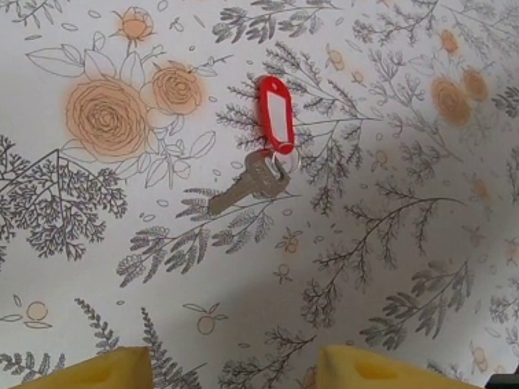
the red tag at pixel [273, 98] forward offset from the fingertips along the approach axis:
21.7 cm
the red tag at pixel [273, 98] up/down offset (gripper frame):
2.0 cm down
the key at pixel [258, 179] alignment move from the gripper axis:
1.5 cm right / 5.2 cm down
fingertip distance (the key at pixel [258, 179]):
18.7 cm
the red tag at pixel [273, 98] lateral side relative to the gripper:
right
